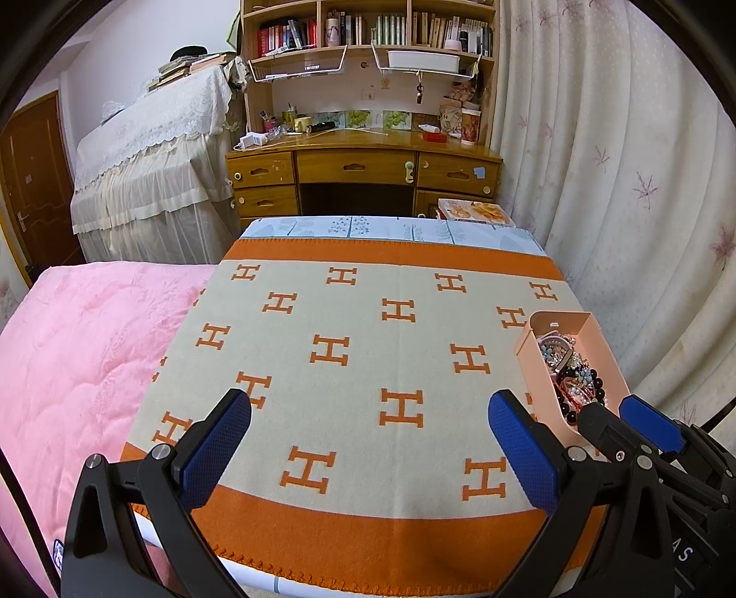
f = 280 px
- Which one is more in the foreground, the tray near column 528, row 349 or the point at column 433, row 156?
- It's the tray near column 528, row 349.
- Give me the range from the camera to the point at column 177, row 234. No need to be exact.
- That's 120 centimeters.
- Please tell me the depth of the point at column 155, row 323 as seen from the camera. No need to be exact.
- 55 centimeters, roughly.
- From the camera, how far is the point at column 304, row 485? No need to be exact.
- Somewhere near 23 centimeters.
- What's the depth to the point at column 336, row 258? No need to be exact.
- I'd estimate 49 centimeters.
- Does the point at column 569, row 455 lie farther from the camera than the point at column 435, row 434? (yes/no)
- no
